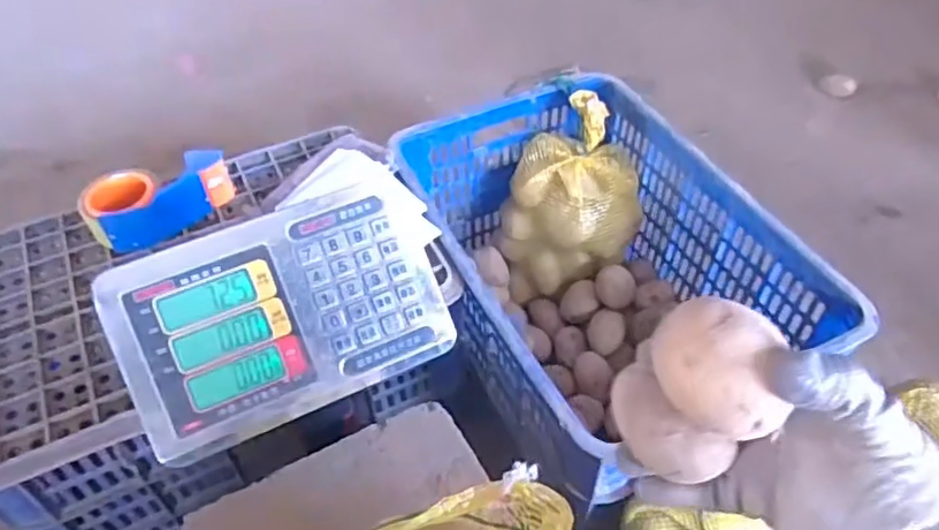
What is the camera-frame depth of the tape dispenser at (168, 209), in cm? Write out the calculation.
Edges: (86, 224), (230, 175)
True span across the line of sight ≈ 17.4 cm
Span in pixels = √((230 − 86)² + (224 − 175)²) = 152 px
Focal length ≈ 700 px
Depth = focal length × true span / span in pixels = 700 × 17.4 / 152 = 80.1 cm
